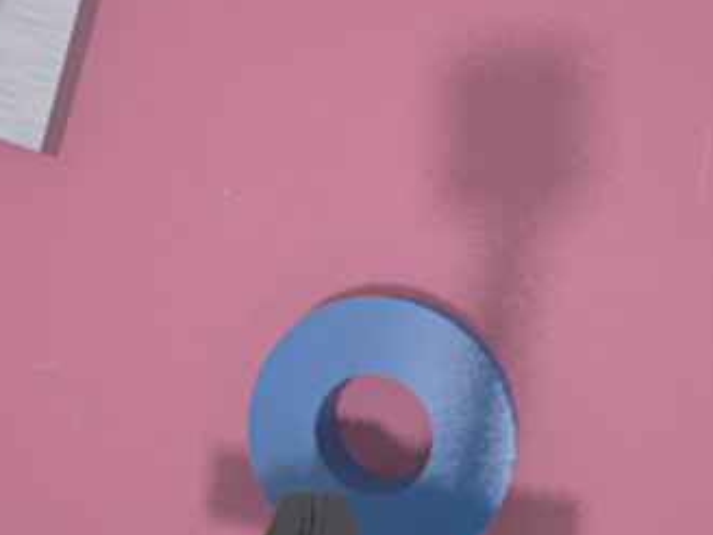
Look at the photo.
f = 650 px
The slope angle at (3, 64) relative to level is 0°.
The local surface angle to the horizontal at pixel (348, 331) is 0°.
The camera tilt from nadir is 16°.
